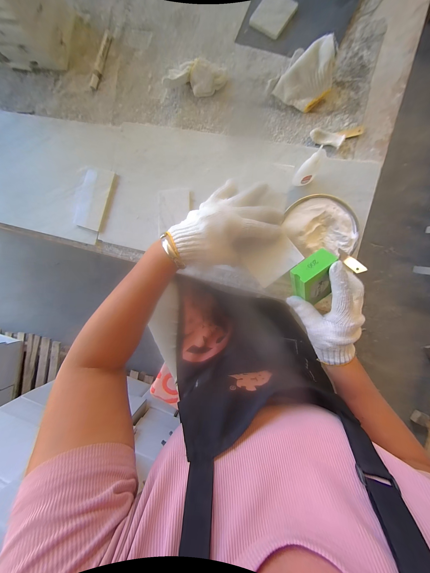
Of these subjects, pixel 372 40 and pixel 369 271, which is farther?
pixel 369 271

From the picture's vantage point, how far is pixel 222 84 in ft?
1.40

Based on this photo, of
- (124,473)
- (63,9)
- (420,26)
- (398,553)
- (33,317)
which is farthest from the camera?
(33,317)

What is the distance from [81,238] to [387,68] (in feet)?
2.64

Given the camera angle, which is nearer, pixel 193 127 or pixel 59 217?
pixel 193 127

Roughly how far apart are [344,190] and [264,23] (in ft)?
1.36

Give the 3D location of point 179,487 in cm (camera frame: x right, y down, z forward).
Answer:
(-3.5, 19.4, 17.8)

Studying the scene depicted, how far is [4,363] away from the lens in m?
1.22

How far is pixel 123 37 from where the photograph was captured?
0.47 metres

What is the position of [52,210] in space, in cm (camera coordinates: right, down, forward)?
(-43.5, -20.3, 49.5)

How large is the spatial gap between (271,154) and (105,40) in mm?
525

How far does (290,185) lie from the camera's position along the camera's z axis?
0.41m

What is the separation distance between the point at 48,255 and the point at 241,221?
1786mm

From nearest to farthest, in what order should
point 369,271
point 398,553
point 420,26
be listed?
point 398,553, point 420,26, point 369,271

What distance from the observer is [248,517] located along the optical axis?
0.515ft

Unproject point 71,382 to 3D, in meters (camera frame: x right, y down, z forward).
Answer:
(-0.178, 0.119, 0.229)

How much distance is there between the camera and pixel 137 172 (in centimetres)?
46.0

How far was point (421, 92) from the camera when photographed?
0.98 metres

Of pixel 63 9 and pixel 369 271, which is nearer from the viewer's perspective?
pixel 63 9

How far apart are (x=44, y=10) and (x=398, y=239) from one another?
5.550 feet

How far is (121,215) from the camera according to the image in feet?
1.55

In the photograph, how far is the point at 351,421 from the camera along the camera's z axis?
222mm

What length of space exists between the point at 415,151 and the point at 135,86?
1.45 metres
